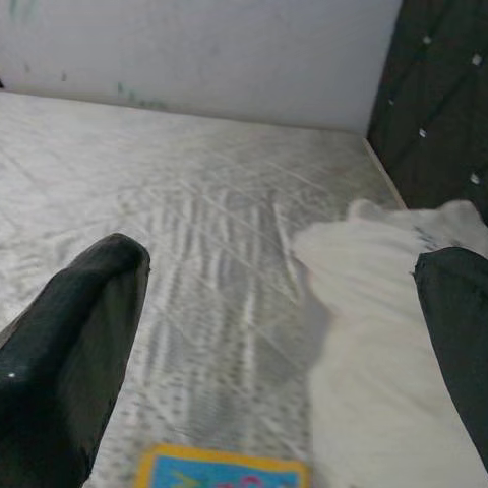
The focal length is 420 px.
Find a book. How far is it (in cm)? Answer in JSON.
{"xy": [223, 473], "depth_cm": 46.7}
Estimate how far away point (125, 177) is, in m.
1.002
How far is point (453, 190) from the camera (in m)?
0.809
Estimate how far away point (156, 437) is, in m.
0.492
